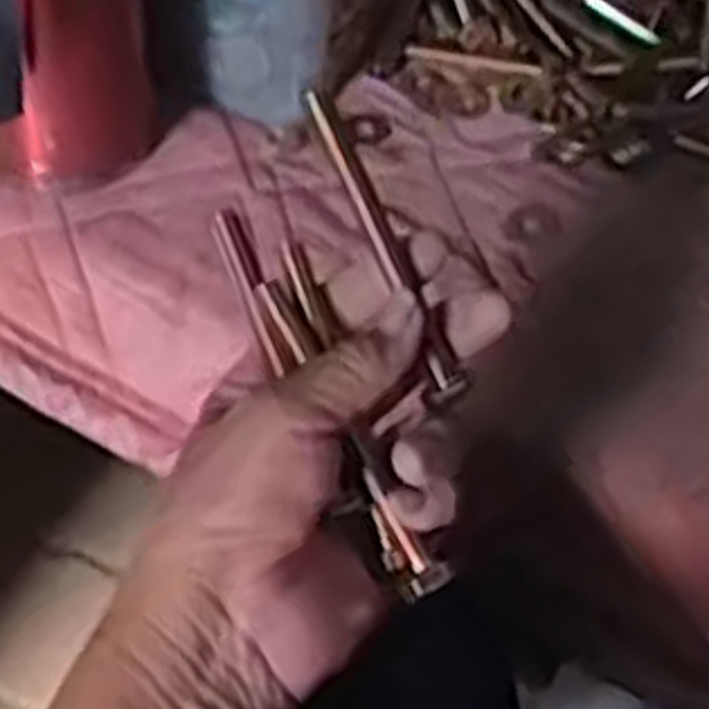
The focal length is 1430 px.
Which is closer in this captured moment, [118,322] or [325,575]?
[325,575]

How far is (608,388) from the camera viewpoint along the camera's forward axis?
1.902ft

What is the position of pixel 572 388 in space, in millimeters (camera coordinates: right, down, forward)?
(87, 13, 571)

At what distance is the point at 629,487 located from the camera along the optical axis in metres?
0.564

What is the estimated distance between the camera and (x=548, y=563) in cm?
59.1

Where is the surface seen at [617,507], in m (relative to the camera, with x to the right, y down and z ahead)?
(0.104, 0.060, 0.566)

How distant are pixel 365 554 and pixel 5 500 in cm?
64.3

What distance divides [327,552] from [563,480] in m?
0.172

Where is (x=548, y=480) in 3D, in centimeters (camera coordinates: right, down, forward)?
(7.6, 4.9, 56.2)

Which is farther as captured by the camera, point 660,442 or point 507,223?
point 507,223

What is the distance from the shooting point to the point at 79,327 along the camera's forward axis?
24.75 inches

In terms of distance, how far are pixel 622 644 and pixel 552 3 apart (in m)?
0.309

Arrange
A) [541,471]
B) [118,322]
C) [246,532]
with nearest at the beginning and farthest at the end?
[246,532]
[541,471]
[118,322]

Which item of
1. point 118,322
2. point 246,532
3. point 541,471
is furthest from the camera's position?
point 118,322

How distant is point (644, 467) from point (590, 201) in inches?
5.62

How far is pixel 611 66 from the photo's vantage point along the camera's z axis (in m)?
0.696

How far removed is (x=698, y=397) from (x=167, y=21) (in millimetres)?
298

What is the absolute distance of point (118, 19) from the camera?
61.0 cm

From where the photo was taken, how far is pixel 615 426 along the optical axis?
1.865 feet

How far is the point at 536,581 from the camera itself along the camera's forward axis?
0.603 meters

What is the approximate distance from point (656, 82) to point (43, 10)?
294 mm

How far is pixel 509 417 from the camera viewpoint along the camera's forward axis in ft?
1.806
